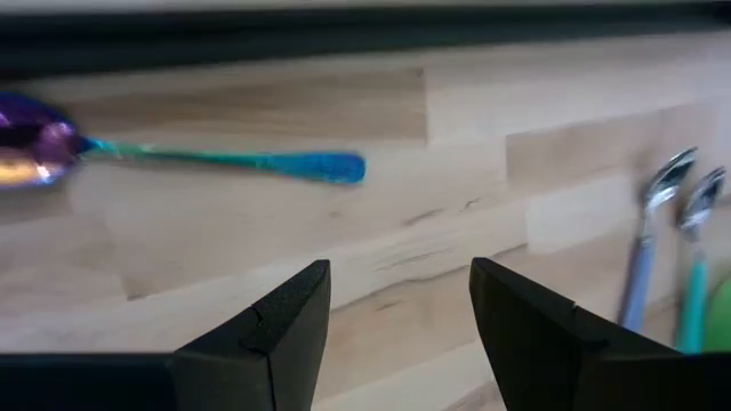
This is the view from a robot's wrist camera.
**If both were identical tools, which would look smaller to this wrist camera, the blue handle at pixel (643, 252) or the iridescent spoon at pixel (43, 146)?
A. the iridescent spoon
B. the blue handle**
B. the blue handle

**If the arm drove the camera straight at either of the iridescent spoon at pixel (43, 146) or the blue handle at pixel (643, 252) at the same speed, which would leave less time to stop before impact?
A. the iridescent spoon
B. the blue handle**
A. the iridescent spoon

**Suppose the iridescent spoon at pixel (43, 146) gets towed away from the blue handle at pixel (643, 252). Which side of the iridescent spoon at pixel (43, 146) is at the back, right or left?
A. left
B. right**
B. right

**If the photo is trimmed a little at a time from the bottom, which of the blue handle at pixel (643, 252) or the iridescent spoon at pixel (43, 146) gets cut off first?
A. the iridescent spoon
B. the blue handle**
B. the blue handle

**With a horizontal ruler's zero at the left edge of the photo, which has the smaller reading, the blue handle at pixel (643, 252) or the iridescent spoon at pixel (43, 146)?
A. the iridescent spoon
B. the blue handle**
A. the iridescent spoon

